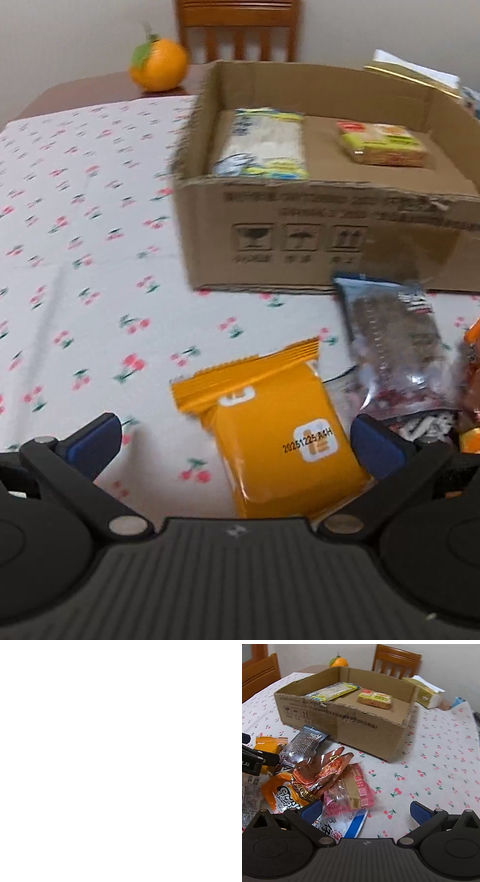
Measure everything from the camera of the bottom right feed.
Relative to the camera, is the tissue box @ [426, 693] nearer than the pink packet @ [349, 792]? no
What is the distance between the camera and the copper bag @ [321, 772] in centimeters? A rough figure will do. about 17 cm
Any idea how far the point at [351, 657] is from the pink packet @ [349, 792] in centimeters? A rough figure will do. about 138 cm
